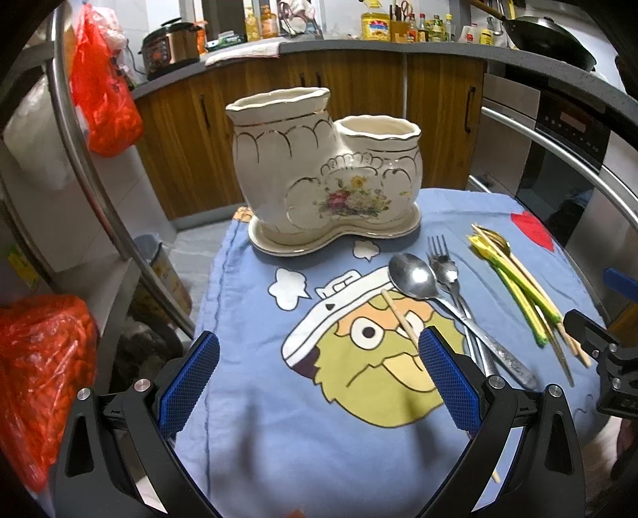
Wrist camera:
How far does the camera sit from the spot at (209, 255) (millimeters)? ~1032 millimetres
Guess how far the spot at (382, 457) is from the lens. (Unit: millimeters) ~118 millimetres
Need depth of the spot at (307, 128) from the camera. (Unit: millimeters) ~157 millimetres
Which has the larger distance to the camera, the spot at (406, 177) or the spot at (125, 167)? the spot at (125, 167)
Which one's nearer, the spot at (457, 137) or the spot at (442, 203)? the spot at (442, 203)
